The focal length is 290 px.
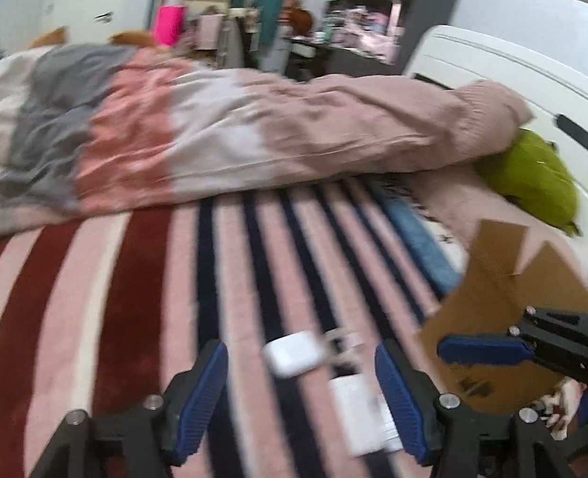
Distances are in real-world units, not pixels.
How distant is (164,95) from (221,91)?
10.4 cm

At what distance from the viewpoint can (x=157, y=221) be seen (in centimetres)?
38.7

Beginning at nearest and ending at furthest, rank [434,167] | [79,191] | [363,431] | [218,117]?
[363,431] < [79,191] < [218,117] < [434,167]

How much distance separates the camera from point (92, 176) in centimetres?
34.9

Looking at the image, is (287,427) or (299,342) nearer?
(287,427)

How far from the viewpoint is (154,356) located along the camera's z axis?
236 mm

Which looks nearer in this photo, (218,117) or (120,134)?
(120,134)

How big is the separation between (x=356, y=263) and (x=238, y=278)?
0.174 meters

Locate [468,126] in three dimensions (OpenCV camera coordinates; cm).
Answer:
(38.4, -26.3, 52.7)

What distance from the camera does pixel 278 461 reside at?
0.189m

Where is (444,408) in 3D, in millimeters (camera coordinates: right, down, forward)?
(44, 48, 65)

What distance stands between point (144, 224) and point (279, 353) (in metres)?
0.265

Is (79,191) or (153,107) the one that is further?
(153,107)

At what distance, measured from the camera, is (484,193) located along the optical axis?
0.598 m

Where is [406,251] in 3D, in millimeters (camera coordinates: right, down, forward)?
(192, 18, 467)

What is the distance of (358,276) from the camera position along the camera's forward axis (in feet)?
1.287

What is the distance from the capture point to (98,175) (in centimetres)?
35.4

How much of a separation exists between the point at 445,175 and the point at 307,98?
1.203 ft

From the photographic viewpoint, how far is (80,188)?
345 mm

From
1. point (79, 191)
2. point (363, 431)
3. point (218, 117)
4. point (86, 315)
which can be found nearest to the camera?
point (363, 431)

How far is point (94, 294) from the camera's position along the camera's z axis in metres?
0.266

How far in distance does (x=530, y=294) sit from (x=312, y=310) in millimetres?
297

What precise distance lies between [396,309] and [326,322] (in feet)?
0.347
